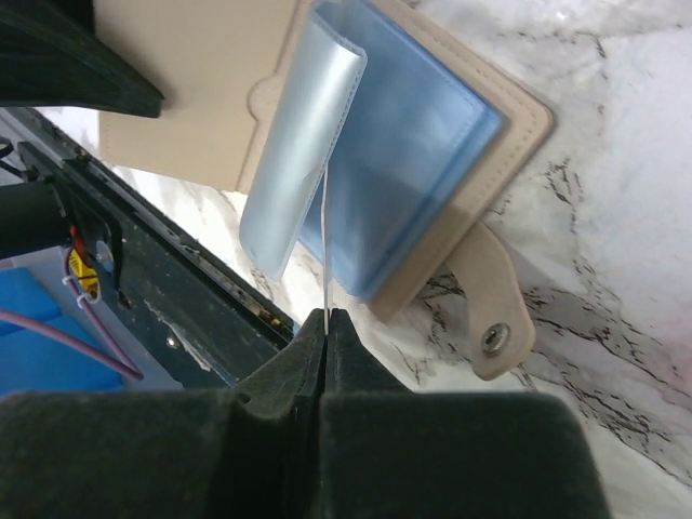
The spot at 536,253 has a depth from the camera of 5.4 in.
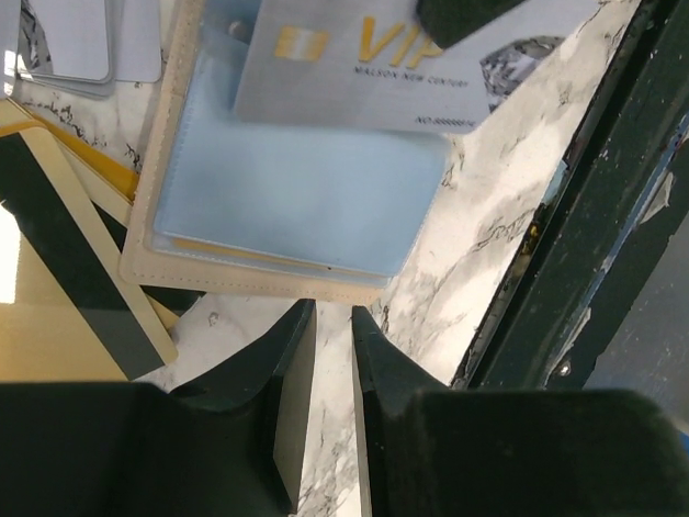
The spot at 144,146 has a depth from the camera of 5.0 in.
